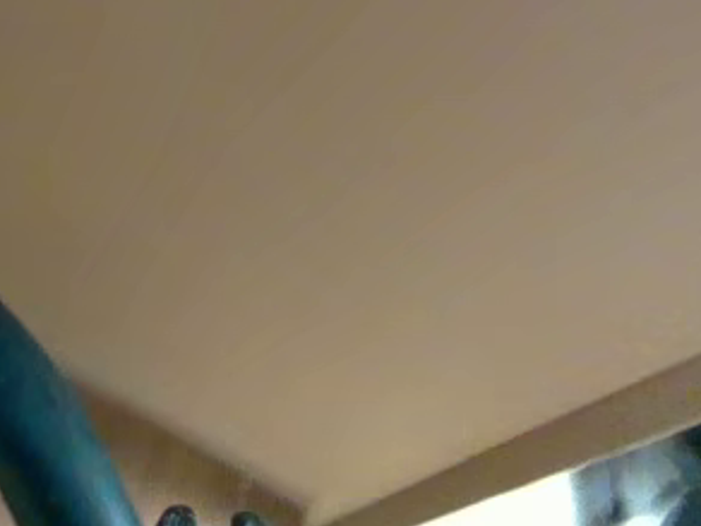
**Question:** Find the distance between the point at (325, 157) and the camera. Use inches. Roughly is fine. Spell it out.
**Answer:** seventeen inches

**Question:** how far away is the point at (140, 375) from the camera in this shot
Use inches. Roughly is fine. Spell it out.
**Answer:** twenty-two inches

**Question:** What distance separates the point at (315, 126) from the camera in inches? Roughly is fine. Spell it out.
**Answer:** sixteen inches

**Question:** Which one's nearer, the point at (289, 447) or the point at (262, 193)?
**Answer:** the point at (262, 193)

**Question:** How far back from the lens is the point at (668, 335) in inches? Roughly is fine. Spell it out.
**Answer:** nineteen inches

**Question:** Report the depth value at the point at (171, 195). Use inches. Roughly is fine. Spell it out.
**Answer:** eighteen inches

**Question:** What's the as-the-crow-flies distance from the point at (325, 157) to the point at (668, 335) in inches? Roughly is fine. Spell it out.
**Answer:** nine inches

**Question:** What's the 3D distance the point at (171, 195) to the point at (289, 447) in inches? Roughly is fine. Spell it out.
**Answer:** ten inches

